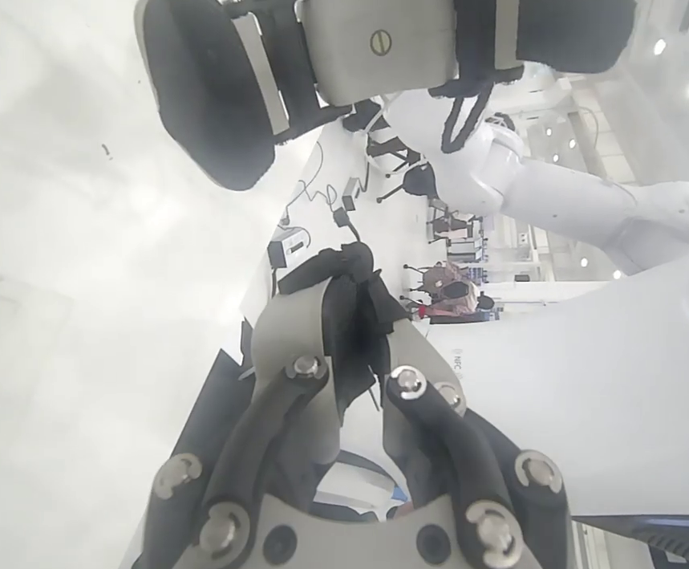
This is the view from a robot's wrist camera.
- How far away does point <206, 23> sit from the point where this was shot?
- 4.6 inches
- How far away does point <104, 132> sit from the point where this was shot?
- 11.7 inches
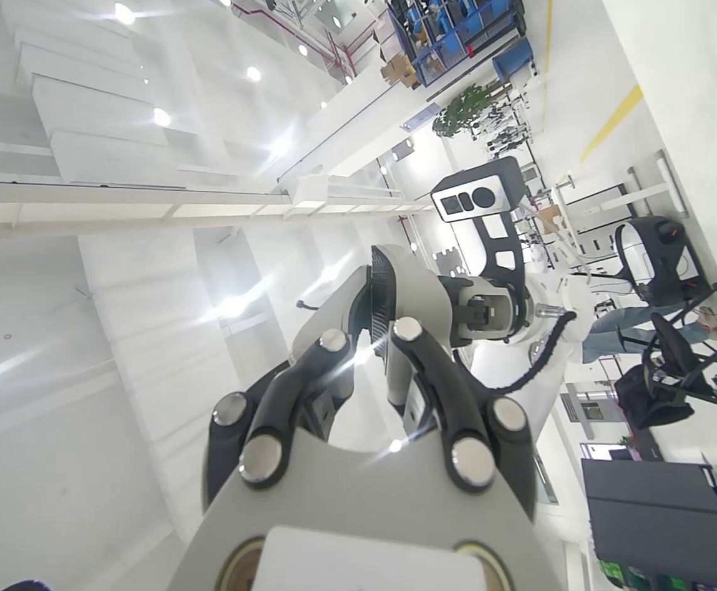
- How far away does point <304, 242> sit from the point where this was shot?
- 234.8 inches
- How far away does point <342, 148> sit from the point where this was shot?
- 212.3 inches
